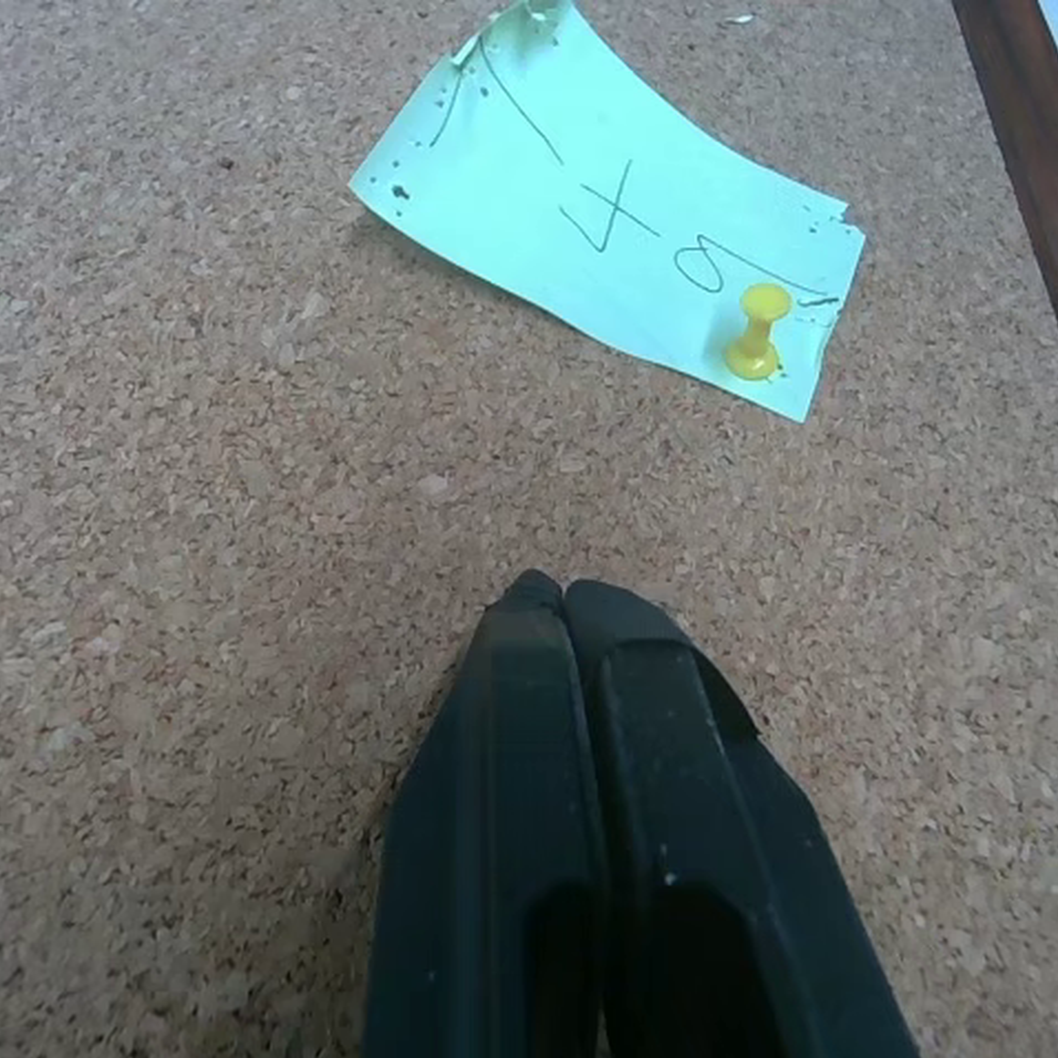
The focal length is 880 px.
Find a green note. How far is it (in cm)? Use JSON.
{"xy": [532, 164], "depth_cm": 13.8}
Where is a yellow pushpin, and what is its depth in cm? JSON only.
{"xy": [753, 359], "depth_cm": 12.6}
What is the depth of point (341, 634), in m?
0.10
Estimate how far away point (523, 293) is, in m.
0.13
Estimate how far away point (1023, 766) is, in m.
0.10
